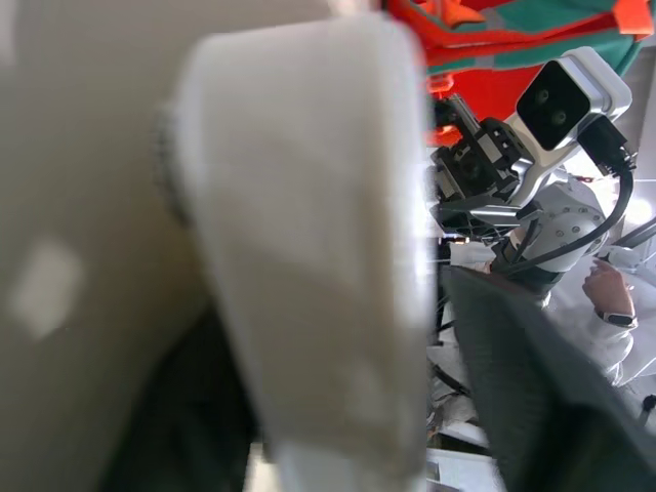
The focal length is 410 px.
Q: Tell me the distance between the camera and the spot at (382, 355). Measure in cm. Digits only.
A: 6
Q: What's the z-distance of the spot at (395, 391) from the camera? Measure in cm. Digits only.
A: 6
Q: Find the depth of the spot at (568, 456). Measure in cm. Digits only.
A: 7
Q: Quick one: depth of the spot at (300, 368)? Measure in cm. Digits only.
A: 6
